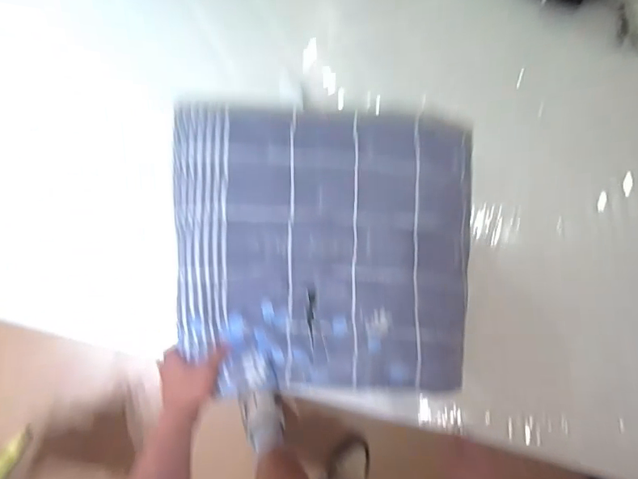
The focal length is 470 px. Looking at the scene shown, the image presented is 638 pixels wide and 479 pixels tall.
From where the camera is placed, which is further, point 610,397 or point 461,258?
point 610,397

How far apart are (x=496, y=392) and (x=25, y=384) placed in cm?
117.7

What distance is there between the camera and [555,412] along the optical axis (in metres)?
0.865

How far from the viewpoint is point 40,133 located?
106.9 centimetres

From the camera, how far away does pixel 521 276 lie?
88.6cm

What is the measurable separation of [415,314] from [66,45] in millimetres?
1008

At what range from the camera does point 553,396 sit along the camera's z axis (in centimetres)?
86.7

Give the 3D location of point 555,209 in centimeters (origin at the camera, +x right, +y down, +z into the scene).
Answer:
(45.8, -5.7, 90.7)

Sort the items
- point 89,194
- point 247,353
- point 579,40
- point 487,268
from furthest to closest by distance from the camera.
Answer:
point 89,194 → point 579,40 → point 487,268 → point 247,353

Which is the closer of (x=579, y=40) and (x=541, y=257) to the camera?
(x=541, y=257)

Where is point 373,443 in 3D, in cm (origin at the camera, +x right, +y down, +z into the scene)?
(16.0, 60.3, 136.1)

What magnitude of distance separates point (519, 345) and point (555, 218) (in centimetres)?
25.5

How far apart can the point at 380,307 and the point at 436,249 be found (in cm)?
12.7

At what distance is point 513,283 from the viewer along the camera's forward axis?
0.879m

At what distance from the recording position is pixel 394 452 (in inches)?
52.58

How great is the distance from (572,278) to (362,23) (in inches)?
25.06

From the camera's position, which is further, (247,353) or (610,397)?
(610,397)

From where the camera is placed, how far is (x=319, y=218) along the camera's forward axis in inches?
27.02

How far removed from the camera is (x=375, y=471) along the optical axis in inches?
52.86

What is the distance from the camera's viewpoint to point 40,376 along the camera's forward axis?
1.231 meters

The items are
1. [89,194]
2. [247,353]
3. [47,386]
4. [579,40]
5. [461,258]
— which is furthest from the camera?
[47,386]

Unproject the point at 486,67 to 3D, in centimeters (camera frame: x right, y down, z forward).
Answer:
(32.7, -33.6, 92.5)

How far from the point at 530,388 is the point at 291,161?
1.965 feet
